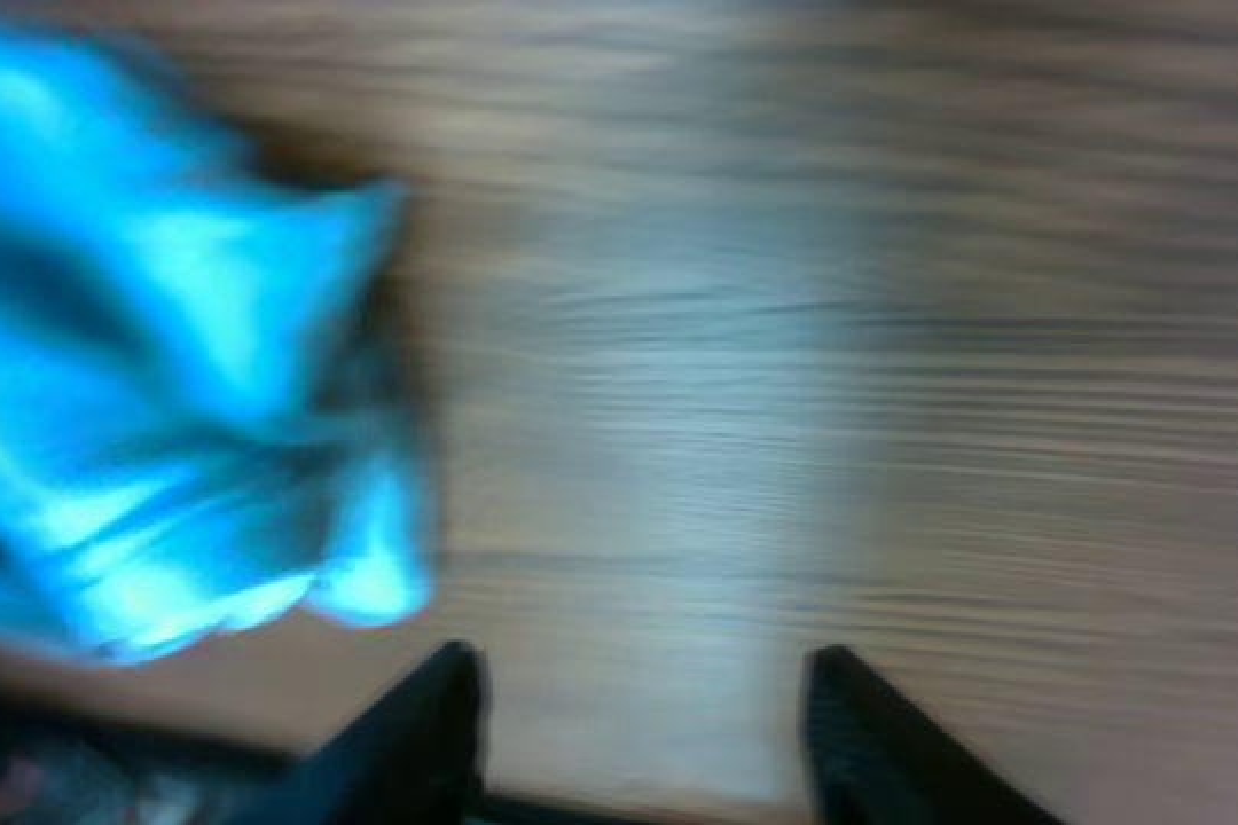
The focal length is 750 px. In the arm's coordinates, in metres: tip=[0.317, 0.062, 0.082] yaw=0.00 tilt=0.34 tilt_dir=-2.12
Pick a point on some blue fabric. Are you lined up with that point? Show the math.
Blue fabric: pixel (168, 480)
Spot straight below the gripper: (720, 304)
Offset right in the picture: about -0.115 m
Offset up in the picture: about -0.032 m
Picture right, in the arm's axes = (cos(yaw), sin(yaw)) = (cos(0.00), sin(0.00)) = (1.000, 0.000)
Picture up, in the arm's axes = (-sin(yaw), cos(yaw)) = (0.000, 1.000)
Move = offset right * picture right + offset up * picture up = -0.115 * (1.000, 0.000) + (-0.032) * (0.000, 1.000) = (-0.115, -0.032) m
Target = tip + move = (0.317, 0.062) + (-0.115, -0.032) = (0.202, 0.030) m
Distance to move = sqrt((-0.115)^2 + (-0.032)^2) = 0.119 m
Lined up (within 0.02 m)? 0.119 >= 0.02, so no
